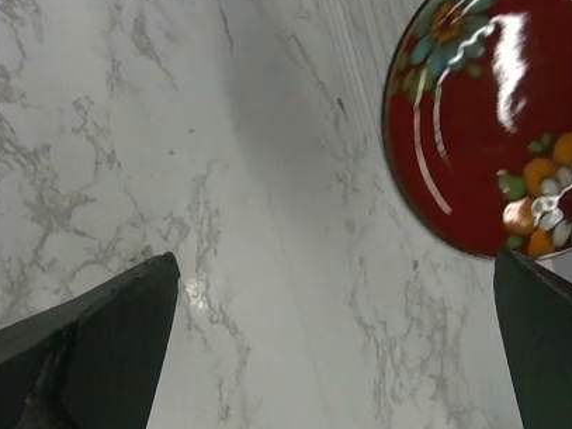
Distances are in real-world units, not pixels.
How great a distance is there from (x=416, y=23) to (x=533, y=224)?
0.404ft

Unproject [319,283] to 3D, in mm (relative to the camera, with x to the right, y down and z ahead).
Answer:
(26, 51, 411)

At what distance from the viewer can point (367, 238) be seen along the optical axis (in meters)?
0.463

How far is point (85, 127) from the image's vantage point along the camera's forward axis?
306mm

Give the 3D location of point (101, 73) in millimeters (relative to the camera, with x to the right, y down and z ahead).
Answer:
(-103, -80, 319)

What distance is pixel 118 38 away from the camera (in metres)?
0.330

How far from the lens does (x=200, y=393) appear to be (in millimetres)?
325

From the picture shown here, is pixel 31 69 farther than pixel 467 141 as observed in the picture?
Yes

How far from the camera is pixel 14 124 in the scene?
28.0 cm

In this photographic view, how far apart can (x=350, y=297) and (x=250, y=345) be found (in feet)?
0.353

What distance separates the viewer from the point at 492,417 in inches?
21.98

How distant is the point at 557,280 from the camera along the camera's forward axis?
110 mm

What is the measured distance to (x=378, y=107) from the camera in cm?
51.5

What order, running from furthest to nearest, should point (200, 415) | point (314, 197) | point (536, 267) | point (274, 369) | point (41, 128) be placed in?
point (314, 197) > point (274, 369) > point (200, 415) > point (41, 128) > point (536, 267)

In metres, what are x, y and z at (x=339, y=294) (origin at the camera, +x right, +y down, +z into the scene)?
(0.042, 0.061, 0.425)

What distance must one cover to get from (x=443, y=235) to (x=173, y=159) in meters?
0.168

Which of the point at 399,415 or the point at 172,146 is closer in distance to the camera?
the point at 172,146

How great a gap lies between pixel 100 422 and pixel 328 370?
0.309 metres

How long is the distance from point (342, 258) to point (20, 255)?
23.6 centimetres

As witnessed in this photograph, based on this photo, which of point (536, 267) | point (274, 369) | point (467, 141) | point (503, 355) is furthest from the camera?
point (503, 355)

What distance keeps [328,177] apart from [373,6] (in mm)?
214

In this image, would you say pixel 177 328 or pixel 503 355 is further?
pixel 503 355

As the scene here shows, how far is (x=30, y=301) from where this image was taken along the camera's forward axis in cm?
27.1
